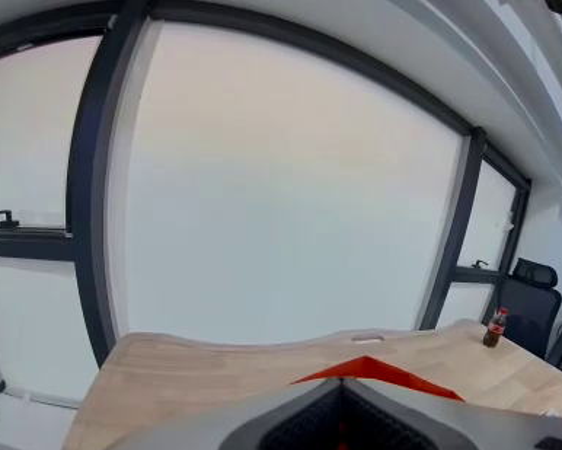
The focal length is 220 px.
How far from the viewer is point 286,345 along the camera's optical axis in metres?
0.534

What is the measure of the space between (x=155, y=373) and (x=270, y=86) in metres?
0.932

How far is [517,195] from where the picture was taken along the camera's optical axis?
1.155 meters

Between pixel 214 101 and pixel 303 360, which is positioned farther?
pixel 214 101

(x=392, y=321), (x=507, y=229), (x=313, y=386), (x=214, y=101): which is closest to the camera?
(x=313, y=386)

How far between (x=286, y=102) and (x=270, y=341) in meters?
0.988

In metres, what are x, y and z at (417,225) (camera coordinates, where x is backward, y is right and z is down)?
(-1.002, 0.694, -0.023)

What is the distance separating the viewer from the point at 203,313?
84.9cm

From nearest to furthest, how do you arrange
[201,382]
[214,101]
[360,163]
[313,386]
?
[313,386]
[201,382]
[214,101]
[360,163]

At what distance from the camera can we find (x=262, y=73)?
789 mm

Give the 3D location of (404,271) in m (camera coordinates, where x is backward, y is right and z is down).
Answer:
(-1.022, 0.646, 0.233)

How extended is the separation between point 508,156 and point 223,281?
1.875 m

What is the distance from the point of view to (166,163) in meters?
0.774

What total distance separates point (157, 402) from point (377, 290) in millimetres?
1003

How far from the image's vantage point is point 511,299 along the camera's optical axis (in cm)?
89.7

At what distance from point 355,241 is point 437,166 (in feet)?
2.066

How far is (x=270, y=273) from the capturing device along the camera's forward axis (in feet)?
2.893

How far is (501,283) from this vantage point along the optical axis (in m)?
1.193

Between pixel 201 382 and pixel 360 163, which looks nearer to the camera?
pixel 201 382

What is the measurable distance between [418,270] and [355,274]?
425 millimetres

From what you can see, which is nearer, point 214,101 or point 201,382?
point 201,382

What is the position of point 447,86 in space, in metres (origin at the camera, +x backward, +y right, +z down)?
(-0.752, 0.681, -0.662)

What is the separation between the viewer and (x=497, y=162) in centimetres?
98.7
